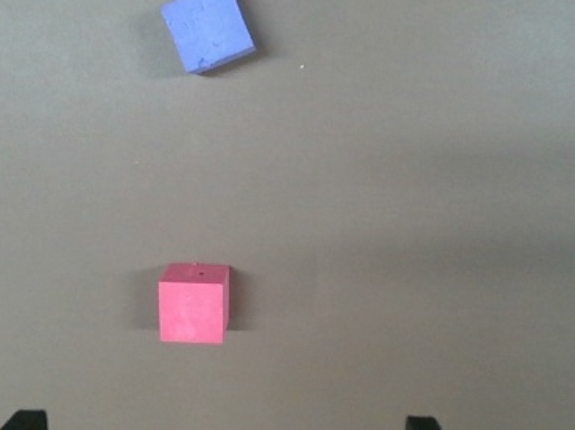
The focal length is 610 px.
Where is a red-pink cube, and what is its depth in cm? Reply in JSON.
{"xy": [195, 304], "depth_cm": 55.5}
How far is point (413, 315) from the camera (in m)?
0.614
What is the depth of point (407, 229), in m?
0.596
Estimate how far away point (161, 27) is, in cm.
56.0
